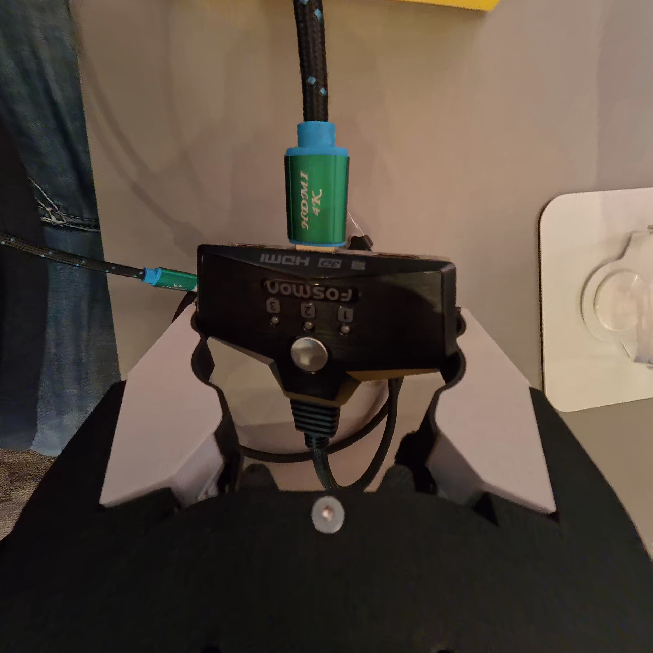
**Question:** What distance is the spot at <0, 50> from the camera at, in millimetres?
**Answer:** ~215 millimetres

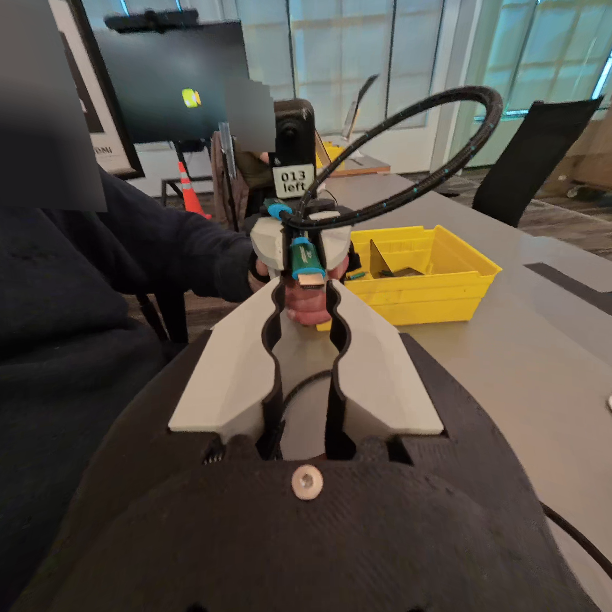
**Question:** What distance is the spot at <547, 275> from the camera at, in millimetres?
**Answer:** ~543 millimetres

